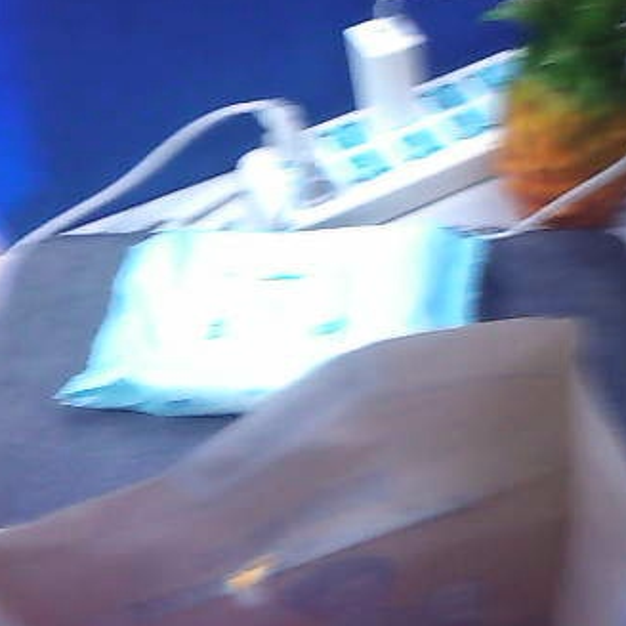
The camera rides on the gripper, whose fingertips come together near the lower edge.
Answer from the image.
Straight-line distance, gripper fingertips to the bag at (x=340, y=533)?
A) 90 millimeters B) 146 millimeters
=> B)
